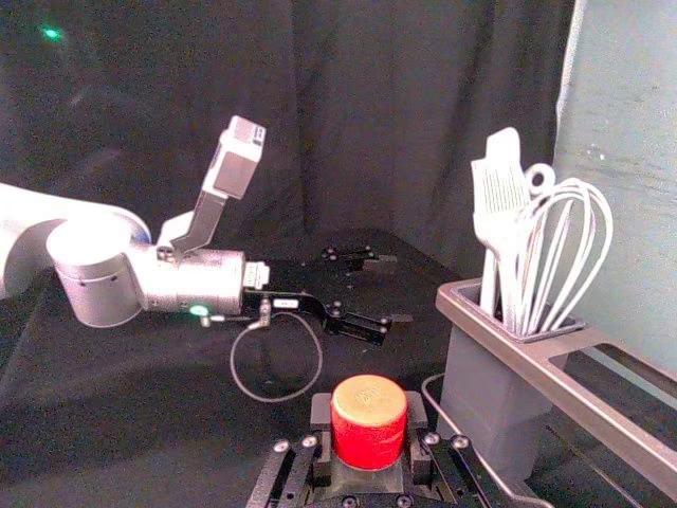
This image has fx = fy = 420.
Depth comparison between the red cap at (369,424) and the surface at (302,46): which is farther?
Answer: the surface at (302,46)
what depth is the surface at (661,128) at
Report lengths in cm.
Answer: about 64.7 centimeters
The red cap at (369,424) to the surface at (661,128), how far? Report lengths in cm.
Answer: about 76.0 centimeters
